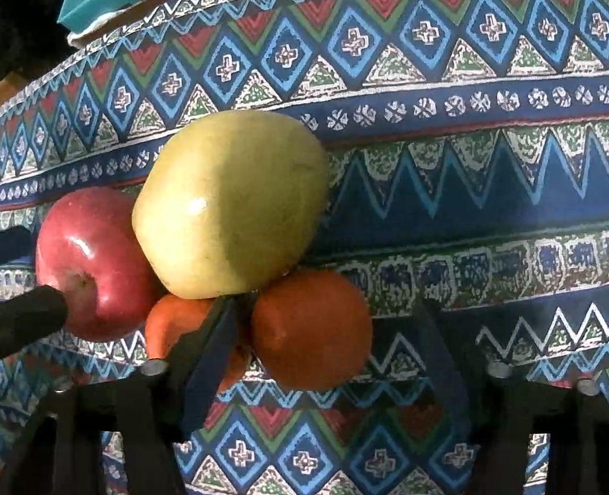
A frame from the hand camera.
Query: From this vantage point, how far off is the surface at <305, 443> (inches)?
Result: 5.5
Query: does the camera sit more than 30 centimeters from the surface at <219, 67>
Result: no
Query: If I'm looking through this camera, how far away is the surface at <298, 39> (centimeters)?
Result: 14.5
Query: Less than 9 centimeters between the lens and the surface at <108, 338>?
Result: no
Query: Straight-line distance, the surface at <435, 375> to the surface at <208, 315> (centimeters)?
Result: 7.4
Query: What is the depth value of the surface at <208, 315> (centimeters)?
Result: 10.4
